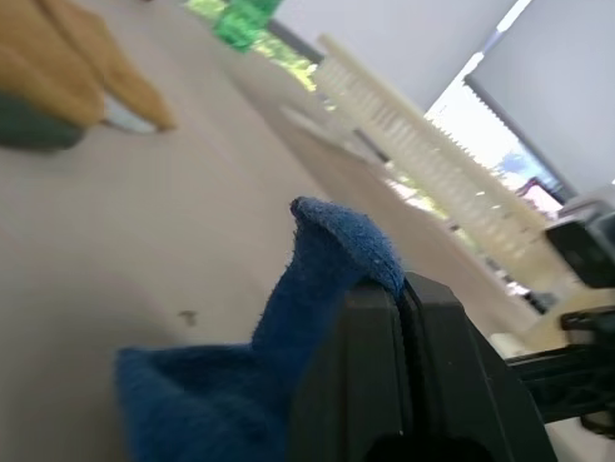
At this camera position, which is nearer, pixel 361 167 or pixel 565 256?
pixel 565 256

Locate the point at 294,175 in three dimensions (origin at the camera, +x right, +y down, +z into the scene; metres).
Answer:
(-0.009, -0.044, 0.406)

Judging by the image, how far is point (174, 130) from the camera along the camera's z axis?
1.016 feet

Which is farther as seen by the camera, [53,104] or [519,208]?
[519,208]

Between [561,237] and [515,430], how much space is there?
6.83 inches

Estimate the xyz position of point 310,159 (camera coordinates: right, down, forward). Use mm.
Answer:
(3, -69, 486)

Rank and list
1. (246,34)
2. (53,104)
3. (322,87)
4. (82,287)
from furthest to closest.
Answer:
(246,34) → (322,87) → (53,104) → (82,287)

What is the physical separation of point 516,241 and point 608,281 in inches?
5.80

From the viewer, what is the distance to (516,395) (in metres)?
0.063

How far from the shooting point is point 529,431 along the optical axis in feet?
0.191

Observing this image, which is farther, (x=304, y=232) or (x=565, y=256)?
(x=565, y=256)

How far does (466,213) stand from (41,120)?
0.292 metres

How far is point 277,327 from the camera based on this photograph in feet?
0.442

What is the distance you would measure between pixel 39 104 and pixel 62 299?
0.091m

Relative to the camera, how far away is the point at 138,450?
0.114 meters

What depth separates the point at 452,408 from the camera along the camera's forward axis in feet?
0.195

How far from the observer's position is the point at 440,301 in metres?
0.078

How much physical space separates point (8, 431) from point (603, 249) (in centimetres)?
21.1

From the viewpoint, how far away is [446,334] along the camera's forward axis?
0.070 m

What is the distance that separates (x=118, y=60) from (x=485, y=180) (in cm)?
26.6

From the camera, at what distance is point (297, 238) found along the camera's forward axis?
0.125 m

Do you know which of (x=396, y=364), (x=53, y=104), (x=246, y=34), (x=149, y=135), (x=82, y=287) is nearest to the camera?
(x=396, y=364)

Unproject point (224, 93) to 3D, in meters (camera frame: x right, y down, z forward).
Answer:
(-0.076, -0.128, 0.473)
